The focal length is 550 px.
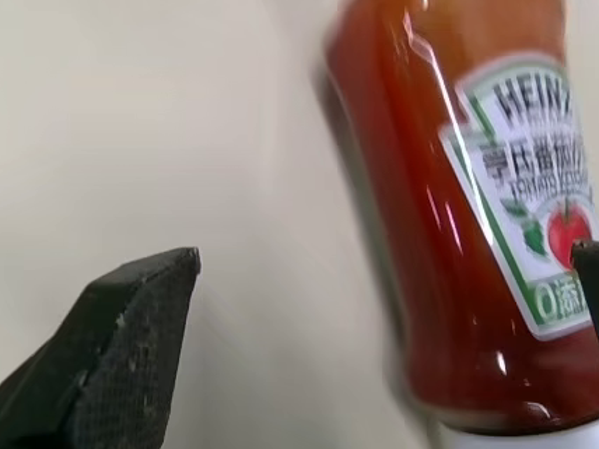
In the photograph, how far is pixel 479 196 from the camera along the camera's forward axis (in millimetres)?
127

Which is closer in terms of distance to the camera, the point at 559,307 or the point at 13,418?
the point at 13,418

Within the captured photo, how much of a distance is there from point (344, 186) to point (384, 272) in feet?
0.090

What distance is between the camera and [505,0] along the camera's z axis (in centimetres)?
13.7

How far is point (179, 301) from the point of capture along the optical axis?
0.094 m

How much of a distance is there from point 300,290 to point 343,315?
0.60 inches

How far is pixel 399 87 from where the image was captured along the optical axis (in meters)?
0.133

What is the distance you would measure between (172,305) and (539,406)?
8.8cm

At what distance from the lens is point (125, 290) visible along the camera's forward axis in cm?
7.6

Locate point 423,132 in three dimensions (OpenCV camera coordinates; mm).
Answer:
(30, -22, 131)

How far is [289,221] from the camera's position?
0.149 metres

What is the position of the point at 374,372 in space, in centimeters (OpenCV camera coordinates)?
(2.1, 4.1, 15.3)

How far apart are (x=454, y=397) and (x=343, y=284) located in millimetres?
42

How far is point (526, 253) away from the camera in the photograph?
0.413ft

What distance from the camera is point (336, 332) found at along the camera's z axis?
0.149 metres

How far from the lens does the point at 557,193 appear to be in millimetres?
131

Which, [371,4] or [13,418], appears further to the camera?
[371,4]

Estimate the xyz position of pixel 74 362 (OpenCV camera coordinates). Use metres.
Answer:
(-0.026, 0.016, 0.064)

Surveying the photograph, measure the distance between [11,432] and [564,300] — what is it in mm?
114

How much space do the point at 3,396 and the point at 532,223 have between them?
0.362 ft
